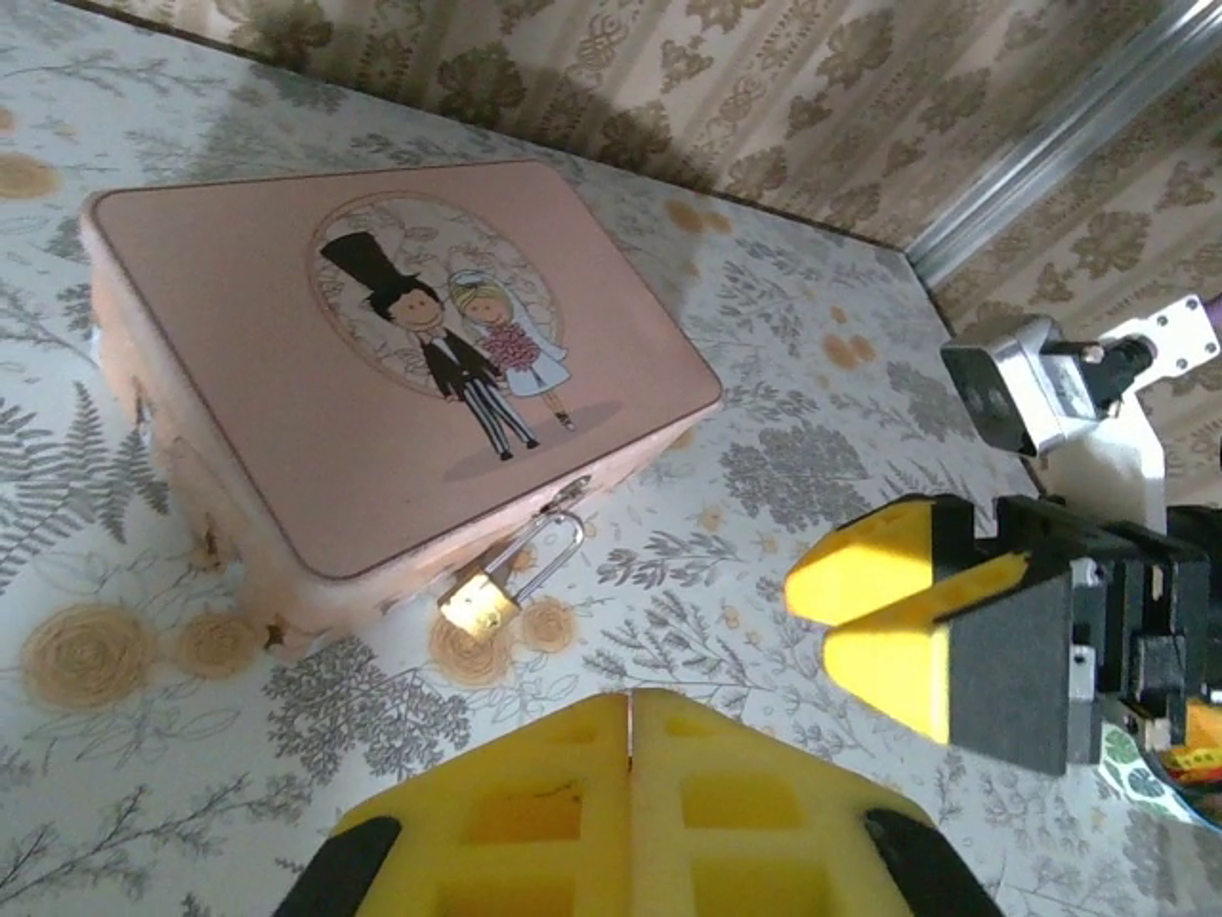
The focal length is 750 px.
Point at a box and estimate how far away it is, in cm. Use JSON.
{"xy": [371, 367], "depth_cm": 29.4}
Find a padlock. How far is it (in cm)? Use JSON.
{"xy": [478, 606], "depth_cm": 33.6}
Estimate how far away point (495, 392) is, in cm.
32.0
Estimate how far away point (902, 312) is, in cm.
77.4
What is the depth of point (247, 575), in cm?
28.4
